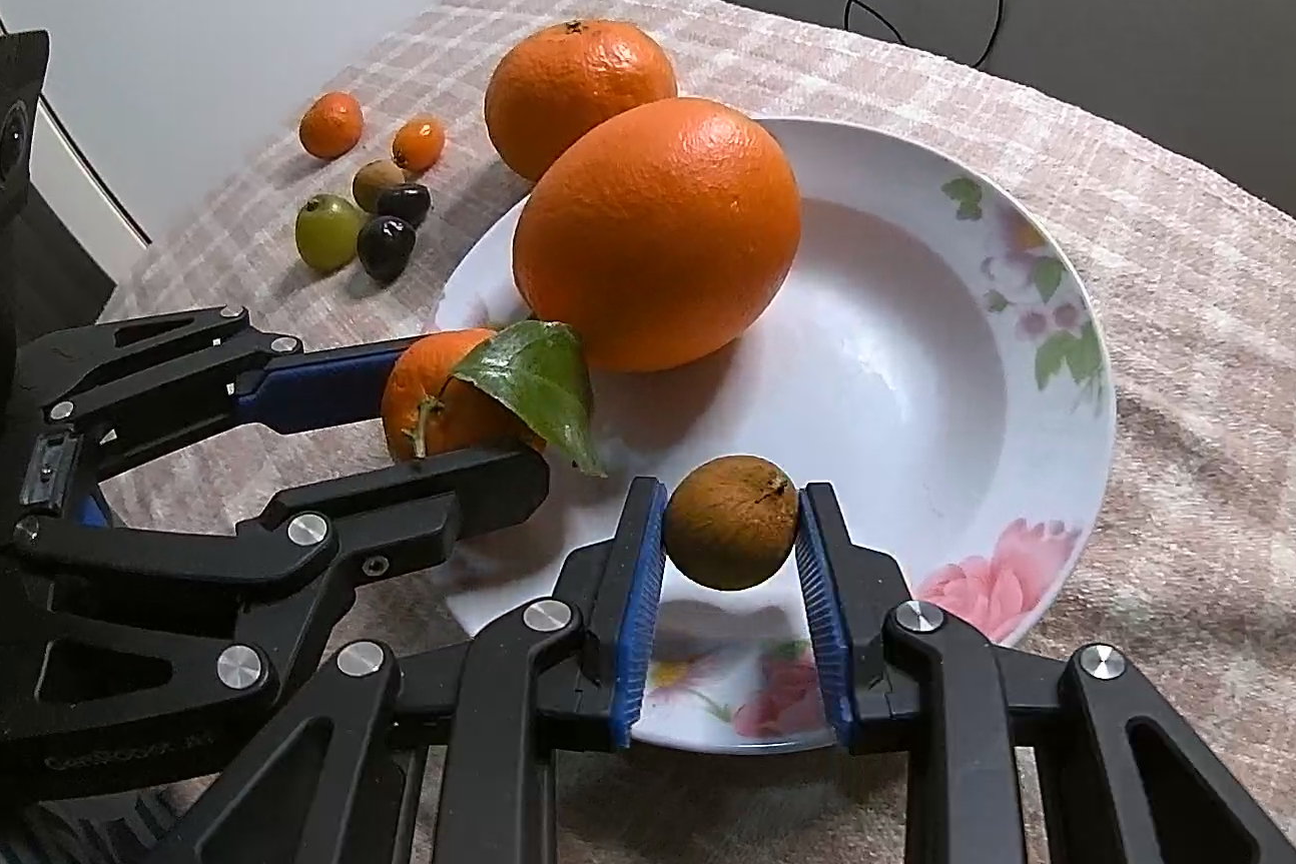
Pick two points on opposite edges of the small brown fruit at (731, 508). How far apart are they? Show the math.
True span ≈ 2.6 cm
Opposite edges: (731, 456), (731, 591)
Span in pixels = 591 - 456 = 135 px
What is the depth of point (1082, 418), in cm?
12.4
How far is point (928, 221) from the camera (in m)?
0.17
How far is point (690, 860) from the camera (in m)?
0.10
